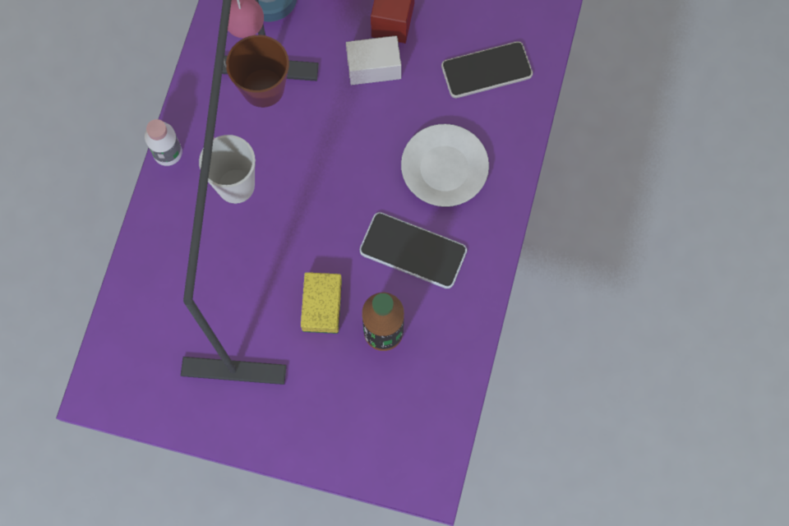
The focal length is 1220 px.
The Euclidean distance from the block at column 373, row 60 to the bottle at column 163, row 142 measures 1.2 feet.
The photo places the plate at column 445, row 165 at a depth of 6.5 feet.
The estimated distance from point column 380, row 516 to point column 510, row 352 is 1.5 feet.
